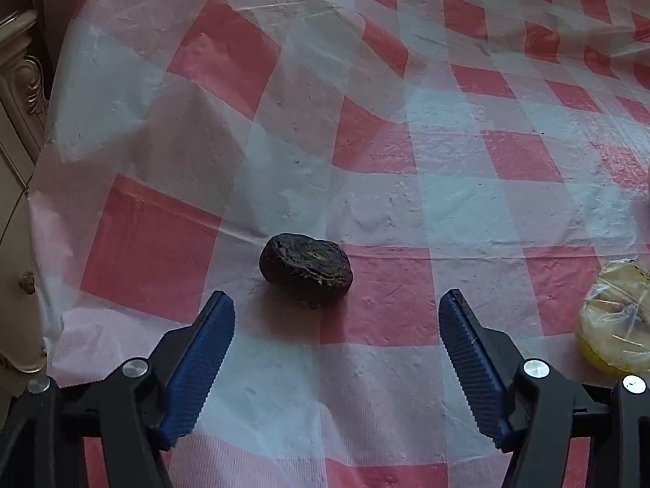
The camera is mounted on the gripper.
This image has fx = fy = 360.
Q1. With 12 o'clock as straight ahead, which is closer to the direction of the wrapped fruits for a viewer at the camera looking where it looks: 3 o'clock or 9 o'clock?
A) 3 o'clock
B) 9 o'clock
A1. A

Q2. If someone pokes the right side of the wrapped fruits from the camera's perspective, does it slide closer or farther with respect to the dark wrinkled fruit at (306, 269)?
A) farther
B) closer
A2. B

